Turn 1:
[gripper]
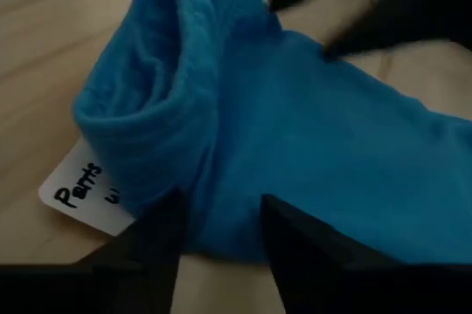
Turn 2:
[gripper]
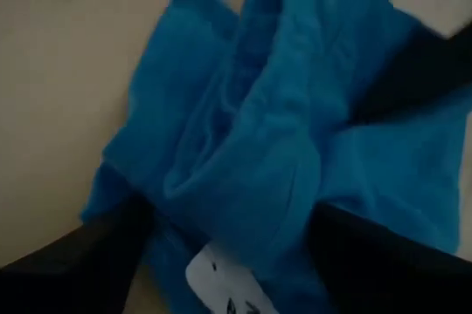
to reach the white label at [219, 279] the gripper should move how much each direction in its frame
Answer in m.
Left 0.003 meters, then down 0.014 meters, then back 0.022 meters

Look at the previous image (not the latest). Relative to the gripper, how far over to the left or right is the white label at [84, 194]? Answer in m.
Left 0.046 meters

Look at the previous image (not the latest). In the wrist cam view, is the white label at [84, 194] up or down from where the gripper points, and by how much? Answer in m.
Up 0.015 meters

